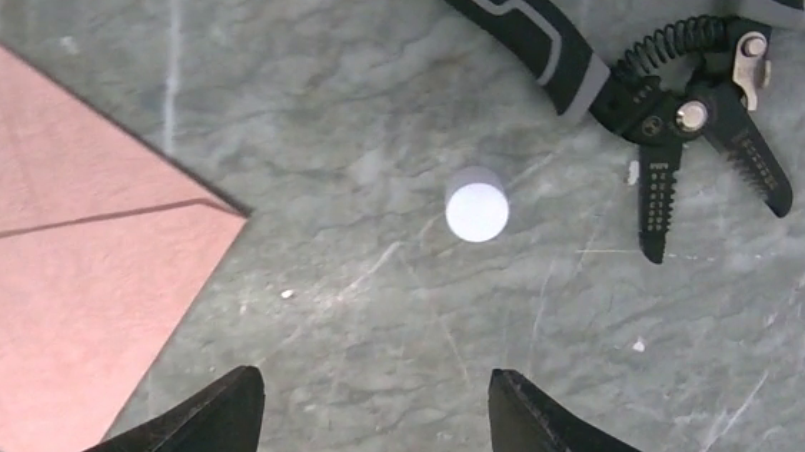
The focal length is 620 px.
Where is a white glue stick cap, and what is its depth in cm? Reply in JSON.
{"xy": [475, 210], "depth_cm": 19.5}
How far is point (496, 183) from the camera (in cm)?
19.7
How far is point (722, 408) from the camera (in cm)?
24.7
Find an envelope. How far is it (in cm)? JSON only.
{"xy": [49, 246], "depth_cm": 22.9}
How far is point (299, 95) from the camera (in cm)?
20.2
